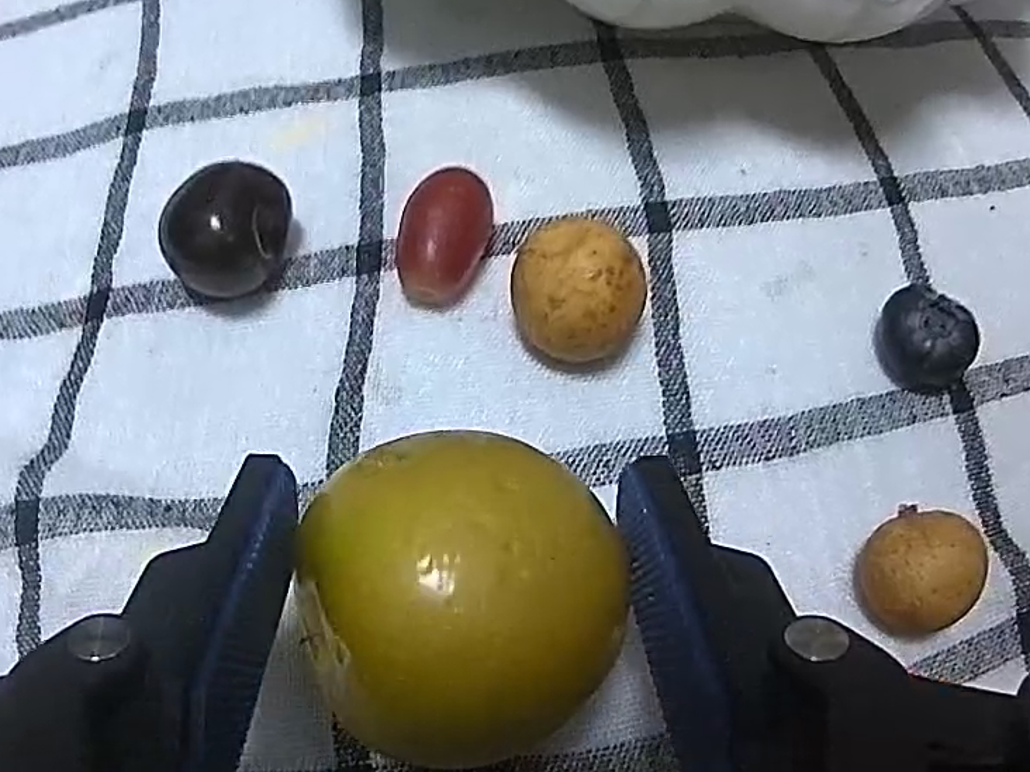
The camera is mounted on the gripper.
1. To slide the blueberry away from the centre of the photo, which side of it should you push on, right or left?
Options: left | right
left
2. Seen from the camera, does reaching the tan longan @ (580,288) from its right put the hand between the smaller longan @ (920,570) and the tan longan @ (580,288)?
Options: no | yes
yes
3. An arm moving in from the image's left side grabs the first object it reaches horizontally. Which is it, the dark plum or the yellow-green round fruit @ (460,602)?
Options: the yellow-green round fruit | the dark plum
the dark plum
4. To shift a zoomed-in viewing window from the smaller longan @ (920,570) over to the tan longan @ (580,288), would the window move left or right?
Options: right | left
left
5. If only the left half of the picture were kept, would the part of the checked cloth @ (45,173) be cropped out?
Options: no | yes
no
6. Counting items across the picture from one side, which side, left or right, should you count from for the yellow-green round fruit @ (460,602) to be counted after the blueberry?
Options: left | right
right
